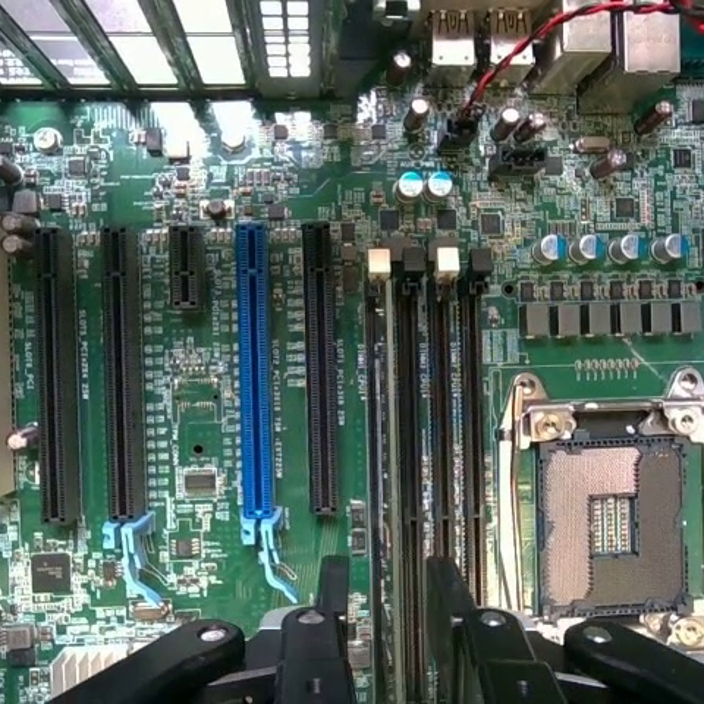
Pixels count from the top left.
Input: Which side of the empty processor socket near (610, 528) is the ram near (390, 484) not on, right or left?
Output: right
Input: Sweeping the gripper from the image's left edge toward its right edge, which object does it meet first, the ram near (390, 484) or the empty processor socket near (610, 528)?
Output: the ram
